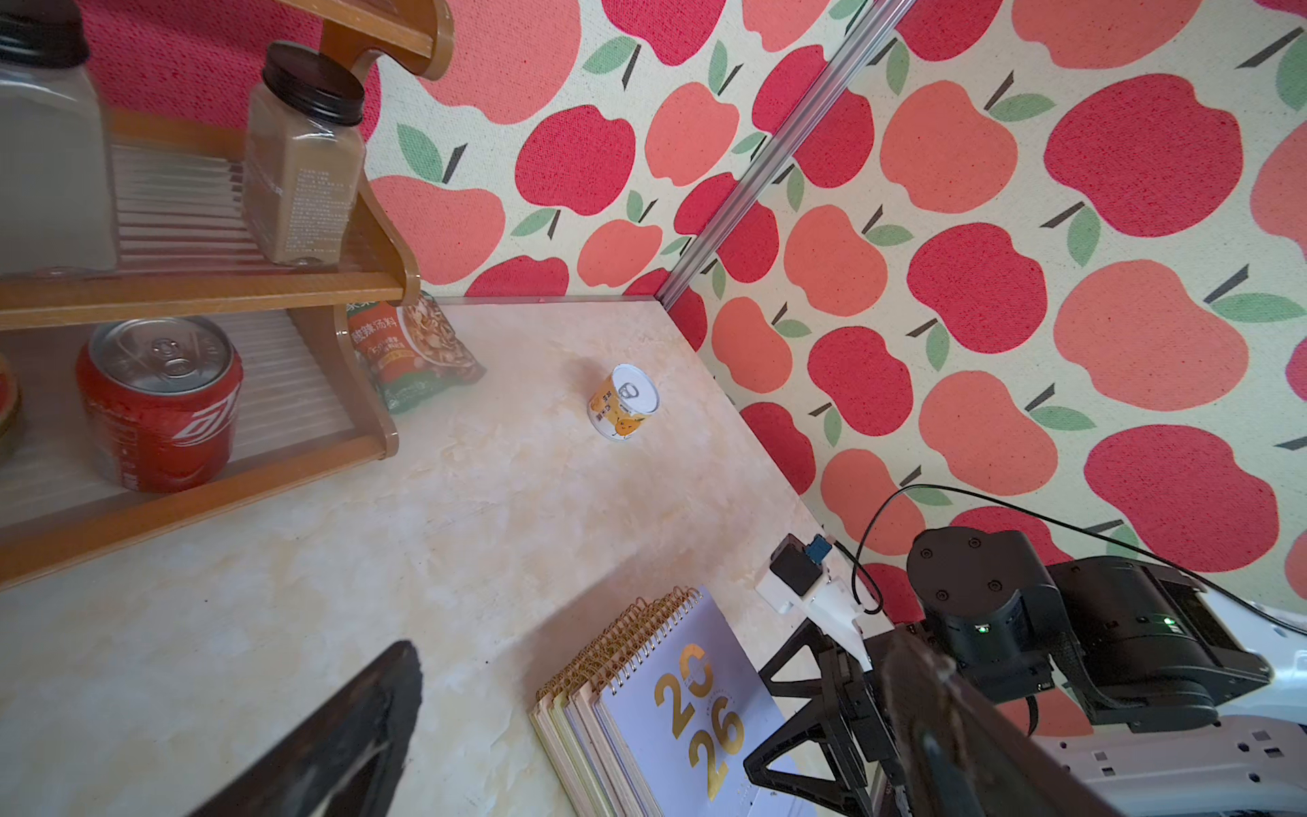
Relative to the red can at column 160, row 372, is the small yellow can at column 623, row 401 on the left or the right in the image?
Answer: Right
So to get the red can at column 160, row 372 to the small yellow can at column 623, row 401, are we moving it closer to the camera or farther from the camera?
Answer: Farther
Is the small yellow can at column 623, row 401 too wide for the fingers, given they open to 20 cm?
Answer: No
